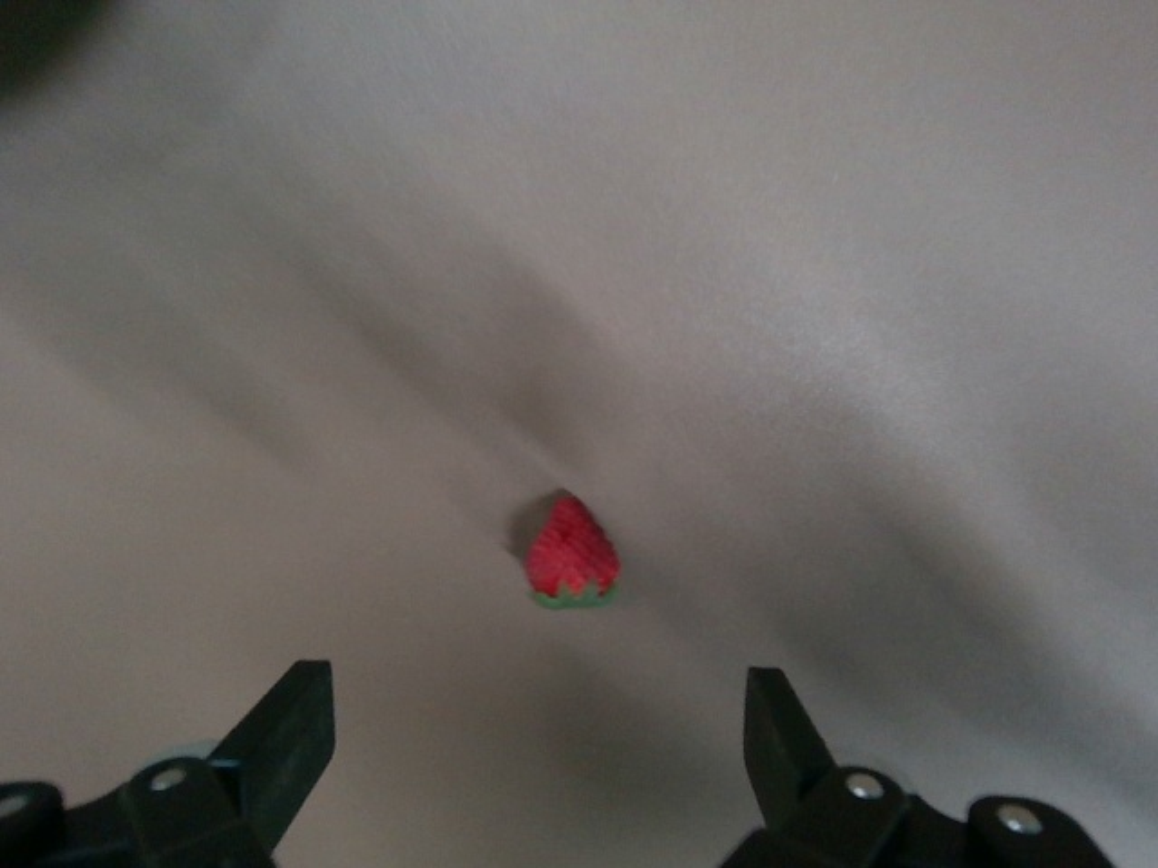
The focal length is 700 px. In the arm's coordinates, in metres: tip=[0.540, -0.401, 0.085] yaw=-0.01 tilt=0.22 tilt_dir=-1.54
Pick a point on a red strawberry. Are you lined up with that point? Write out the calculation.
Red strawberry: at (572, 561)
Spot straight below the gripper: (550, 574)
Gap right in the picture ≈ 0.007 m
Gap up in the picture ≈ 0.003 m
Picture right, in the arm's axes = (cos(yaw), sin(yaw)) = (cos(-0.01), sin(-0.01)) = (1.000, -0.010)
Picture up, in the arm's axes = (-sin(yaw), cos(yaw)) = (0.010, 1.000)
Move = gap right × picture right + gap up × picture up = 0.007 × (1.000, -0.010) + 0.003 × (0.010, 1.000) = (0.007, 0.003) m
Goal = tip + move = (0.540, -0.401) + (0.007, 0.003) = (0.547, -0.398) m
Distance to move = √(0.007² + 0.003²) = 0.008 m
Lined up (within 0.02 m)? 0.008 < 0.02, so yes
